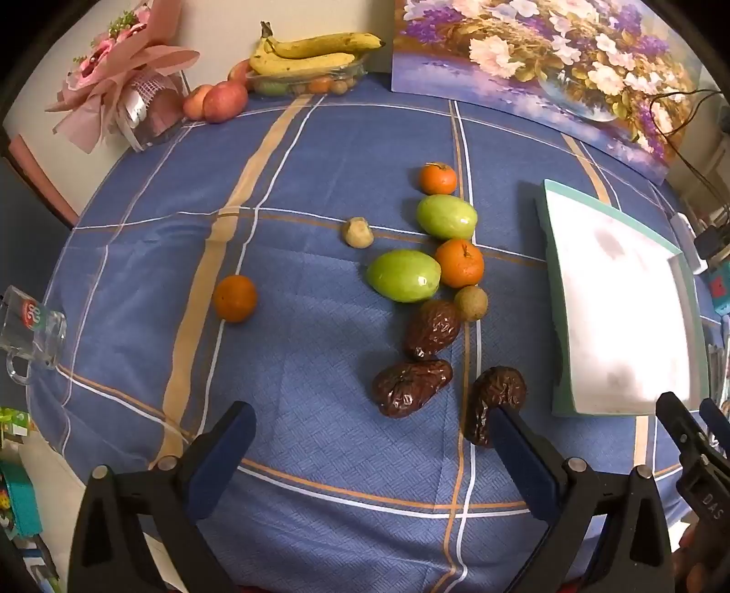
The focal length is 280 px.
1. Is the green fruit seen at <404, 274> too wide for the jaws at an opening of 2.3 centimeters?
Yes
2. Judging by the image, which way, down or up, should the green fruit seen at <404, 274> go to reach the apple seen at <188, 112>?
Up
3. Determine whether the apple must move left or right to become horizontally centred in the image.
Right
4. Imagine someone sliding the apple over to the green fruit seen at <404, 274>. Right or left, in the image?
Right
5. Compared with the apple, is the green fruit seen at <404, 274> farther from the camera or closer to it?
Closer
